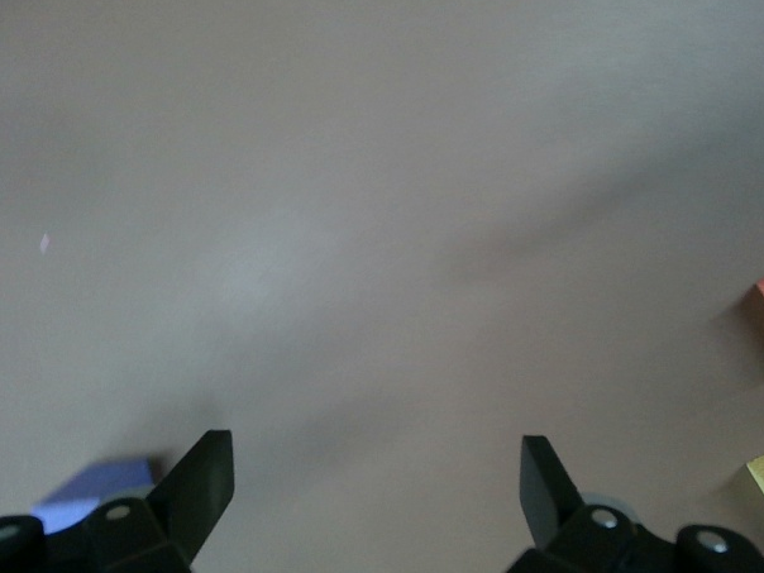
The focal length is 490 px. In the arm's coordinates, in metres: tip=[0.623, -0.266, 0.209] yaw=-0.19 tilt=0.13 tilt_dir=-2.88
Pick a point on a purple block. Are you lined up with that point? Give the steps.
Purple block: pixel (103, 481)
Where the gripper would land: (427, 316)
Error right in the picture ≈ -0.267 m
Error up in the picture ≈ -0.136 m
Picture right, in the arm's axes = (cos(yaw), sin(yaw)) = (cos(-0.19), sin(-0.19)) = (0.982, -0.189)
Picture up, in the arm's axes = (-sin(yaw), cos(yaw)) = (0.189, 0.982)
Move = error right · picture right + error up · picture up = -0.267 · (0.982, -0.189) + (-0.136) · (0.189, 0.982) = (-0.288, -0.083) m
New position = tip + move = (0.623, -0.266) + (-0.288, -0.083) = (0.335, -0.349) m
Length of the move = √((-0.288)² + (-0.083)²) = 0.300 m
Lined up (within 0.02 m)? 0.300 ≥ 0.02, so no
